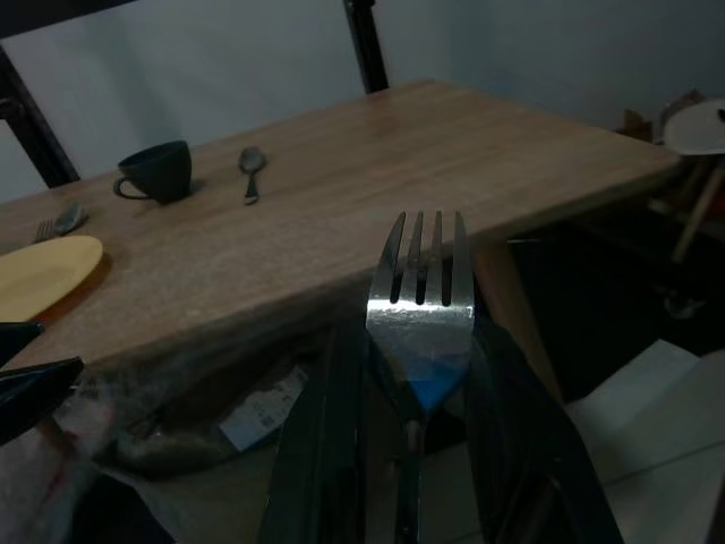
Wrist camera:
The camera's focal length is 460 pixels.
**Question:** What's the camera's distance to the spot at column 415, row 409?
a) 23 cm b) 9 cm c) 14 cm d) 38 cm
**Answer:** b

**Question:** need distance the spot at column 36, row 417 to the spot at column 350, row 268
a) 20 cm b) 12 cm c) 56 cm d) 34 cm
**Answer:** a

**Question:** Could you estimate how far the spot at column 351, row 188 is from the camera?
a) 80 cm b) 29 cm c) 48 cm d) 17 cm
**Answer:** c

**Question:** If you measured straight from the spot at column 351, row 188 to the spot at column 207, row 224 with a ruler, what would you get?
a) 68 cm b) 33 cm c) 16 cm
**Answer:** c

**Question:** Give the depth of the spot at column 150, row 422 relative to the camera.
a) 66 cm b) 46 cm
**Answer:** a

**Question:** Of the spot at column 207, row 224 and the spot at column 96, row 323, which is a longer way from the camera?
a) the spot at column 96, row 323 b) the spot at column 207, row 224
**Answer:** b

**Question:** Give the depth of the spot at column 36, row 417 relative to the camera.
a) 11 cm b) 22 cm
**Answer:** b

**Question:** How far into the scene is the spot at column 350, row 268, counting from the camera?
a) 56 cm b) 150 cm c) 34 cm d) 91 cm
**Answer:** c

